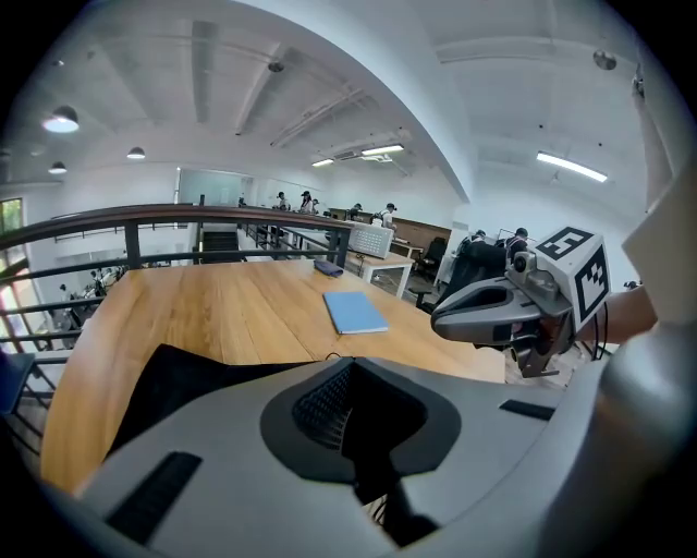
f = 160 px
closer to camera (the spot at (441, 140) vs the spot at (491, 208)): the spot at (441, 140)
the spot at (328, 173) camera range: 17.7ft
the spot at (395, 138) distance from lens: 10.4ft
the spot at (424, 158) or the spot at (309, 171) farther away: the spot at (309, 171)
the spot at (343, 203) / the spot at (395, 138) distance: 8.8ft
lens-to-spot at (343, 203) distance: 17.7ft
